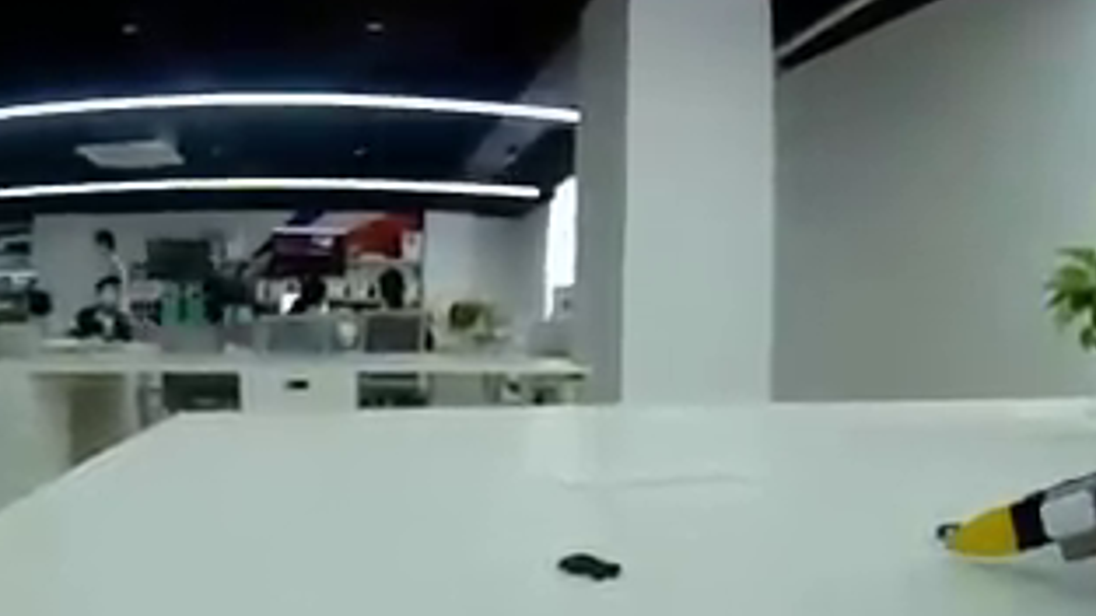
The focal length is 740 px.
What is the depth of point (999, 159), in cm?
263.2
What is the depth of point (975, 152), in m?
2.748
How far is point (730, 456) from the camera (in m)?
0.720
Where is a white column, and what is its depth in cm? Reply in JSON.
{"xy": [677, 40], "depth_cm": 304.1}
